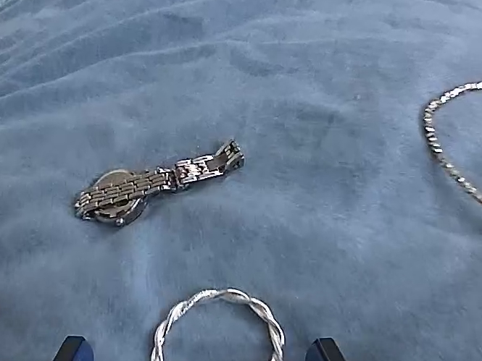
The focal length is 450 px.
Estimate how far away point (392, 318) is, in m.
0.115
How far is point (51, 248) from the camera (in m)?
0.164
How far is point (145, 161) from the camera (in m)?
0.178
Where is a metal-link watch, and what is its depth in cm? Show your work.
Position in the image: (117, 197)
Endpoints: (80, 217), (231, 140)
Span in the image = √((231 - 80)² + (217 - 140)²) = 169 px
Real span ≈ 6.6 cm
Depth = focal length · real span / span in the image = 450 · 6.6 / 169 = 17.6 cm
